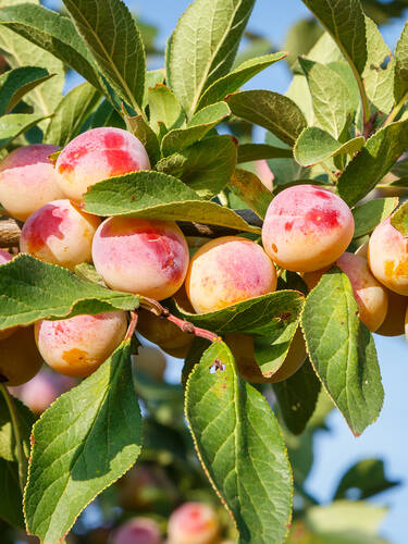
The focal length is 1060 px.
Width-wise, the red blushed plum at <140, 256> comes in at 1.4 in.
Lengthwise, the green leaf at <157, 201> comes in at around 2.5 in.
